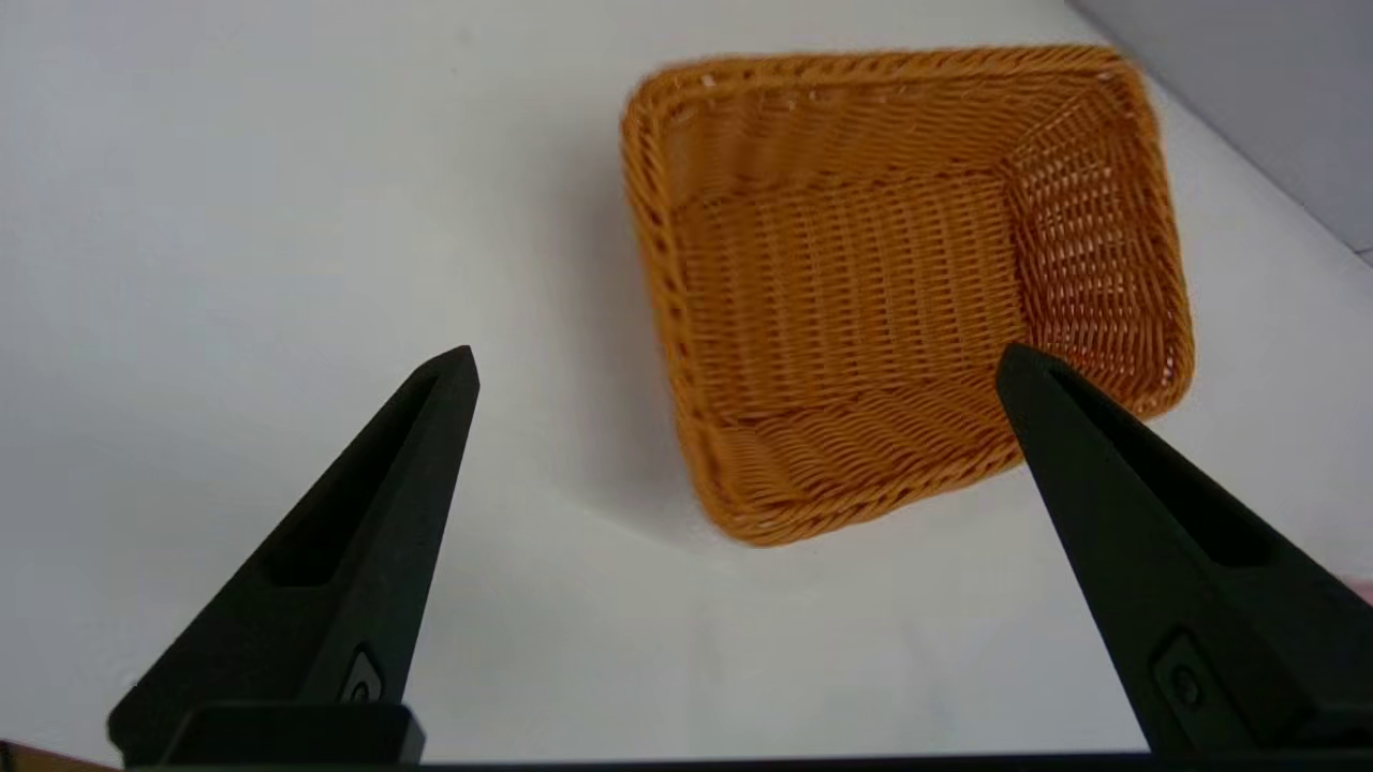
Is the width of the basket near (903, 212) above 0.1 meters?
yes

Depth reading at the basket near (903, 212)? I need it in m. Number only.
0.392

